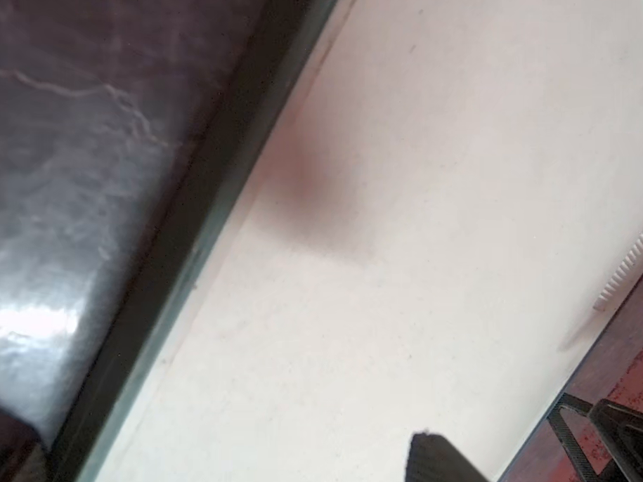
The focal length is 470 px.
Q: Work out how far the spot at column 311, row 372 is from the camera's viewpoint. Give it in centimetres. Round it.
A: 13 cm
Q: Do you think the spot at column 473, row 304 or the spot at column 59, row 241 is closer to the camera?
A: The spot at column 59, row 241
Q: Distance to the spot at column 458, row 239 exceeds distance to the spot at column 114, row 460 by how much? Give it in centimetres. Round it.
A: 5 cm
Q: closer to camera: the spot at column 360, row 438 or the spot at column 273, row 87?
A: The spot at column 273, row 87
